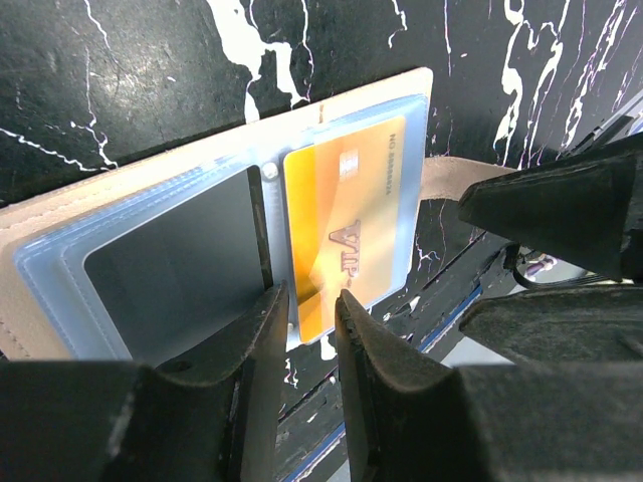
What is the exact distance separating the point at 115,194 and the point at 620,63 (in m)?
0.38

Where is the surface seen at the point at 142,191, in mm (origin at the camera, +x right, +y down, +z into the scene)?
(-43, -13, 97)

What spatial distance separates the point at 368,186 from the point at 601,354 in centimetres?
8.7

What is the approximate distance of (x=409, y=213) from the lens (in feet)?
0.57

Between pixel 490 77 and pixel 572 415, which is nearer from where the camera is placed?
pixel 572 415

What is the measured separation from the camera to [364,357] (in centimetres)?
7.9

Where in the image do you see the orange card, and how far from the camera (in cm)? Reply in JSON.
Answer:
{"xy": [343, 221], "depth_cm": 14.7}

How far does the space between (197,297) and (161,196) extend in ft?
0.12

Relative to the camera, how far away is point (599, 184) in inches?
5.22

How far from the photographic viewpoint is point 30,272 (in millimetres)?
86

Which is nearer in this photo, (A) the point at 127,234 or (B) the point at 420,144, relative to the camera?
(A) the point at 127,234

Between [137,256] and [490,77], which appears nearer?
[137,256]

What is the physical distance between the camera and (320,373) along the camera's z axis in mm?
212

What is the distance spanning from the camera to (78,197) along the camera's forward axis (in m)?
0.09

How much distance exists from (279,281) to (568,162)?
110 mm

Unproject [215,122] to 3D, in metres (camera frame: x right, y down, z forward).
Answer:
(-0.027, -0.033, 0.106)

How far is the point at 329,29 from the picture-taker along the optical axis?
116 mm

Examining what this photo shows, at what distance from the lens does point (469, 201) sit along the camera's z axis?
0.15 meters
